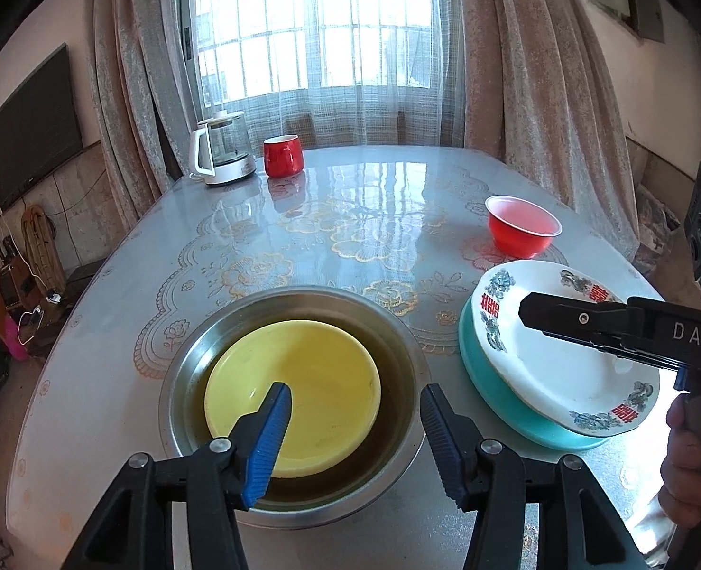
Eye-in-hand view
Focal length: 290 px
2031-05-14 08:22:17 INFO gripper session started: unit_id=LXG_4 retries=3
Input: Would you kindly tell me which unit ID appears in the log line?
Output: It is LXG_4.
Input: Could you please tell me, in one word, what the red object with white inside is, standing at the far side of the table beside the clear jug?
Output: Mug
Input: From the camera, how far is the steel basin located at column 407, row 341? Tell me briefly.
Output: Roughly 0.185 meters from the viewpoint.
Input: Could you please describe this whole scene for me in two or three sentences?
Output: A shiny, flower-patterned table stands in front of a bright window with sheer and heavier curtains. On it are a yellow bowl inside a metal basin, a patterned white plate resting on a turquoise dish, a red bowl, a red mug and a clear jug with a white handle. Black gripper jaws reach in from the bottom of the view, and part of a hand shows at the right.
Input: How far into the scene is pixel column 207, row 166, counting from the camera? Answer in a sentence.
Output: That's 0.568 meters.
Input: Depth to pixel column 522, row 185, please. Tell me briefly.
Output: Roughly 0.584 meters from the viewpoint.
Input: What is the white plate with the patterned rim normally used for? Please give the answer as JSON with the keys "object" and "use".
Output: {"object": "plate", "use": "serving food"}
